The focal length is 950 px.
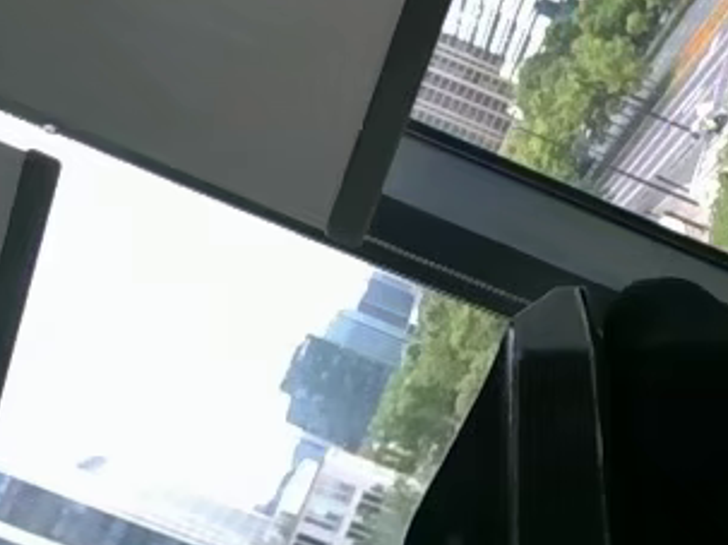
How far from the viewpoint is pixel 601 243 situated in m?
0.759

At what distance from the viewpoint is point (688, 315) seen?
7.7 centimetres

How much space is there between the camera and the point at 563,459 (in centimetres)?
6.3

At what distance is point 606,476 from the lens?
0.063 meters

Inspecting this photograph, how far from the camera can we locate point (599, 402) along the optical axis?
68mm
